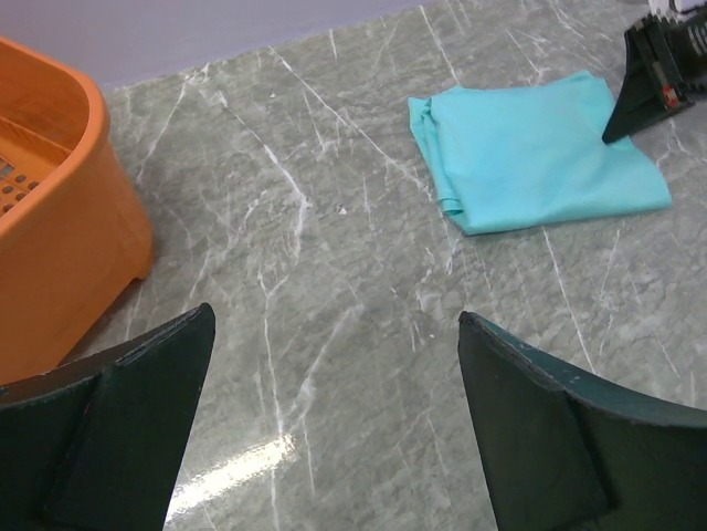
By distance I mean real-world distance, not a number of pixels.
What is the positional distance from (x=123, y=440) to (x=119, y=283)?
32.0 cm

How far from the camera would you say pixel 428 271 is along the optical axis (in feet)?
1.40

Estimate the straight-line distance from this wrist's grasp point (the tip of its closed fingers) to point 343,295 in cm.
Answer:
26.1

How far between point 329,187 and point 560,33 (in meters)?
0.44

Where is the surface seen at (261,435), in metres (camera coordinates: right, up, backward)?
(-0.073, -0.135, -0.348)

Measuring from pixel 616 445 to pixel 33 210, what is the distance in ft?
0.96

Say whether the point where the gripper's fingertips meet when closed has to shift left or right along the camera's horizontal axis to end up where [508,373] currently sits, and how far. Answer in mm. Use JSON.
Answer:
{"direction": "right", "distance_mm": 43}

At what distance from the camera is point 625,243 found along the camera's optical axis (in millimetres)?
453

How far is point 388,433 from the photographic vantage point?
0.35m

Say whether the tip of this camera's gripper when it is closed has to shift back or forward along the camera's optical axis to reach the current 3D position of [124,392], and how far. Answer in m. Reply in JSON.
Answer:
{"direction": "back", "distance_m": 0.057}

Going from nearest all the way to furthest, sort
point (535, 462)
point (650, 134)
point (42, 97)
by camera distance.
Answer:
point (535, 462) → point (42, 97) → point (650, 134)

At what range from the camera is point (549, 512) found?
8.1 cm

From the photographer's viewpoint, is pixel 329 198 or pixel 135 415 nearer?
pixel 135 415

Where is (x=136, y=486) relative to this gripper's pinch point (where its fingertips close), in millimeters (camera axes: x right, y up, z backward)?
(-43, -32, 52)

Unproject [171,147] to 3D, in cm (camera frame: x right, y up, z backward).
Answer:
(-20.5, 13.7, -48.8)

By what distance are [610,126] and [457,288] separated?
279 millimetres

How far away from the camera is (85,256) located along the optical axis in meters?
0.31

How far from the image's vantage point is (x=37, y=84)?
336mm

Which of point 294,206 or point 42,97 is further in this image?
point 294,206

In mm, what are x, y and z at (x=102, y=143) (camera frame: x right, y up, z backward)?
(-161, 81, -276)

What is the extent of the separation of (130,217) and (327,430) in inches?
9.31

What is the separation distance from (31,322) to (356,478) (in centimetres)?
26.2

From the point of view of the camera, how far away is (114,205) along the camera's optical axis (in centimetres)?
32.1

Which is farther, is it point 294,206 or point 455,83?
point 455,83

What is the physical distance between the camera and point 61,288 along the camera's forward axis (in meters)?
0.31

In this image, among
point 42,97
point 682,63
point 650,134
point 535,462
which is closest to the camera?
point 535,462

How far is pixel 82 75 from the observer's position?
0.29m
